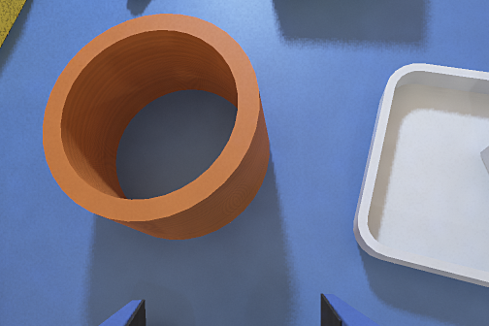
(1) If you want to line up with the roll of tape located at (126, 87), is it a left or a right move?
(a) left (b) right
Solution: (a) left
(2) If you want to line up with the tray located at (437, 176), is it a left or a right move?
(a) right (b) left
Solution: (a) right
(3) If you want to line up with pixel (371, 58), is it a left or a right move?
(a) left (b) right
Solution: (b) right
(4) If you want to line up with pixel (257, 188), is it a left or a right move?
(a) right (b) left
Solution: (a) right
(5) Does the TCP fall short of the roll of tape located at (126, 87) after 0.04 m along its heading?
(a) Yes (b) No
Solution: (a) Yes
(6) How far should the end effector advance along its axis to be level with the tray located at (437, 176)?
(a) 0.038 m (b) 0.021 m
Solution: (a) 0.038 m
